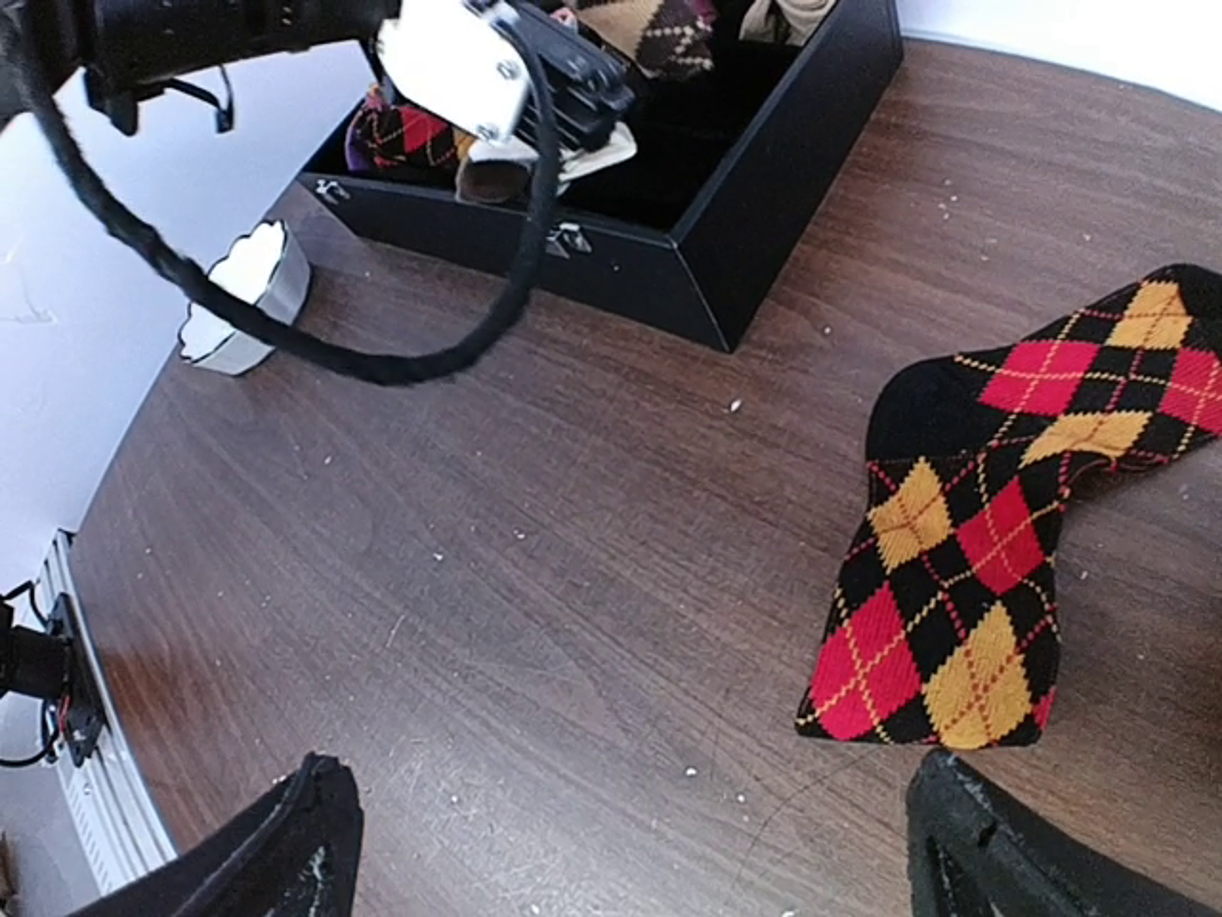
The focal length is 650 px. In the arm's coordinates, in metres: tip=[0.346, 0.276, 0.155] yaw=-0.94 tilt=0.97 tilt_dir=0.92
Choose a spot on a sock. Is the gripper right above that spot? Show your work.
Sock: at (940, 650)
Where the gripper would land: (786, 780)
Gap right in the image ≈ 0.058 m
Gap up in the image ≈ 0.034 m
Image right, in the arm's axes = (cos(yaw), sin(yaw)) = (cos(-0.94), sin(-0.94)) = (0.590, -0.808)
Image up, in the arm's axes = (-sin(yaw), cos(yaw)) = (0.808, 0.590)
Move = gap right · image right + gap up · image up = 0.058 · (0.590, -0.808) + 0.034 · (0.808, 0.590) = (0.062, -0.027) m
Target = tip + move = (0.346, 0.276) + (0.062, -0.027) = (0.408, 0.249) m
Distance to move = √(0.062² + (-0.027)²) = 0.068 m
Lined up (within 0.02 m)? 0.068 ≥ 0.02, so no
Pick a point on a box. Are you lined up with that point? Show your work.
Box: at (673, 239)
Where the gripper would land: (786, 780)
Gap right in the image ≈ -0.004 m
Gap up in the image ≈ 0.181 m
Image right, in the arm's axes = (cos(yaw), sin(yaw)) = (cos(-0.94), sin(-0.94)) = (0.590, -0.808)
Image up, in the arm's axes = (-sin(yaw), cos(yaw)) = (0.808, 0.590)
Move = gap right · image right + gap up · image up = -0.004 · (0.590, -0.808) + 0.181 · (0.808, 0.590) = (0.144, 0.110) m
Target = tip + move = (0.346, 0.276) + (0.144, 0.110) = (0.490, 0.386) m
Distance to move = √(0.144² + 0.110²) = 0.181 m
Lined up (within 0.02 m)? 0.181 ≥ 0.02, so no
